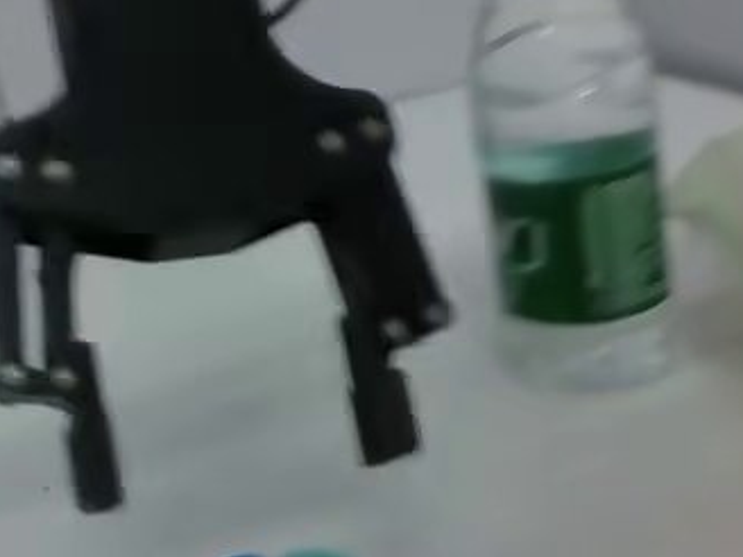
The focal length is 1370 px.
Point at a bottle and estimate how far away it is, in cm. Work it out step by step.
Pixel: (565, 96)
Endpoints: (475, 137), (655, 117)
Size in pixels = sqrt((655 - 475)**2 + (137 - 117)**2) = 181 px
Actual size ~ 5.7 cm
Distance = focal length * actual size / size in pixels = 1370 * 5.7 / 181 = 43.1 cm
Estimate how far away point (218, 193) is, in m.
0.291
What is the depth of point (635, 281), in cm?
45.8
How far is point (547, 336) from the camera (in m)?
0.473
